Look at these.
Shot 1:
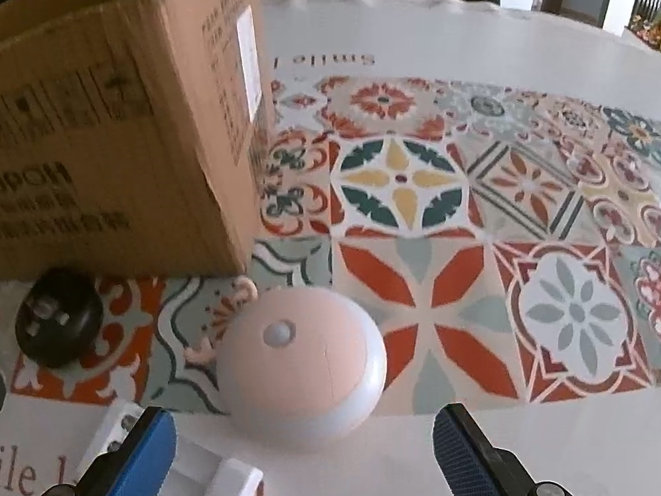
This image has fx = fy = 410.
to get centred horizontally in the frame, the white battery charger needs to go right.
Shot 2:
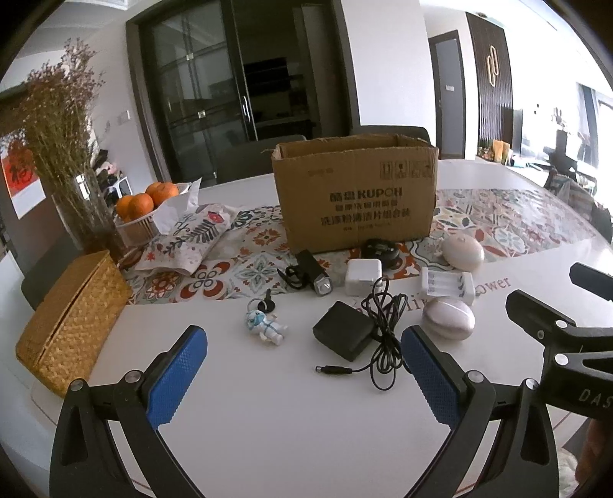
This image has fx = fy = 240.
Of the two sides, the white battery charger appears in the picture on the right.
